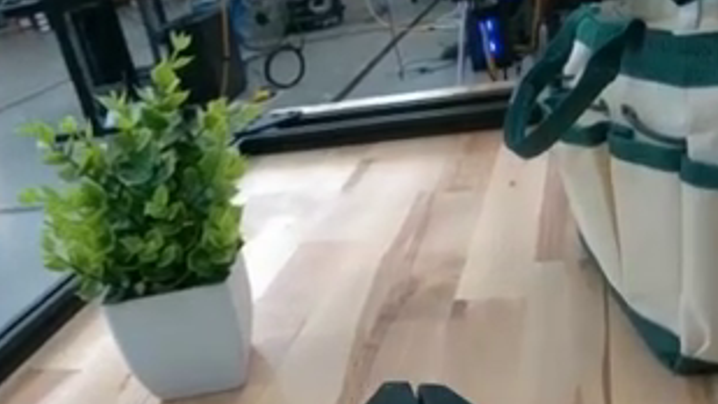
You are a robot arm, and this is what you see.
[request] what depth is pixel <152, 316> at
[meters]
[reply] 0.36 m from the camera.
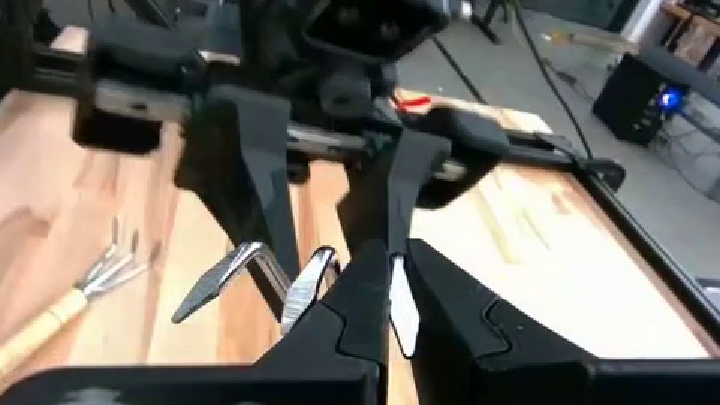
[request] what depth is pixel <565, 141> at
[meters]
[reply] 0.75 m from the camera.
